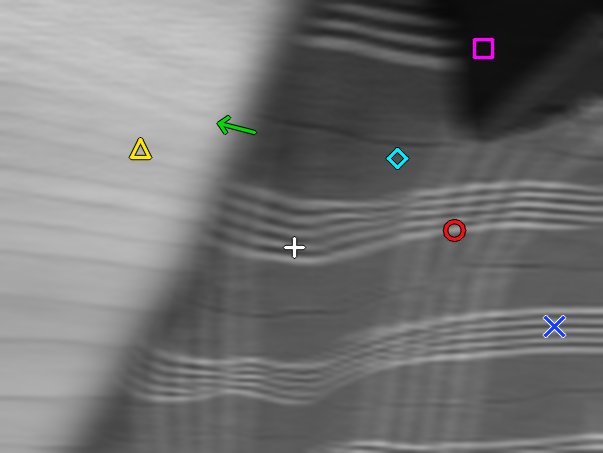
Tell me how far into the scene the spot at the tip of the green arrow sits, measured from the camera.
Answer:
Approximately 121 mm.
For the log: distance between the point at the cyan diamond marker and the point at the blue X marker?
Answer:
Approximately 52 mm.
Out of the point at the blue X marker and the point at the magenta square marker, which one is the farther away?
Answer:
The point at the blue X marker.
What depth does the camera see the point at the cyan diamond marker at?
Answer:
Approximately 120 mm.
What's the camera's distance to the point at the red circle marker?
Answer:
Approximately 134 mm.
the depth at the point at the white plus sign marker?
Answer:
Approximately 129 mm.
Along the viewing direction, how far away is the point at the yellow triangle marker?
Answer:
Approximately 121 mm.
